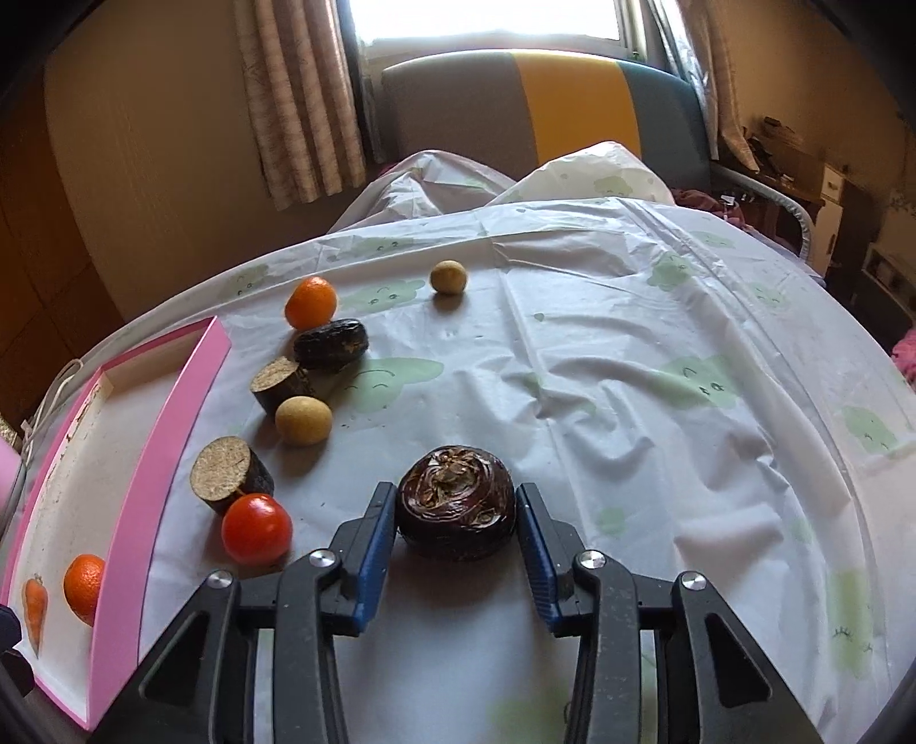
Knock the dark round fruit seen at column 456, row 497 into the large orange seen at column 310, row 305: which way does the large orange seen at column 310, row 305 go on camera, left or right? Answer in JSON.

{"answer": "left"}

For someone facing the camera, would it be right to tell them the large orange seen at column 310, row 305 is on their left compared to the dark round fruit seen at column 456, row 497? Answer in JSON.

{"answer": "no"}

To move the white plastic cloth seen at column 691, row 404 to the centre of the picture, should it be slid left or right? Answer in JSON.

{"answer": "left"}

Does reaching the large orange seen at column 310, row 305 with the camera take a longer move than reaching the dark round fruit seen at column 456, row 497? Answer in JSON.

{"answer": "yes"}

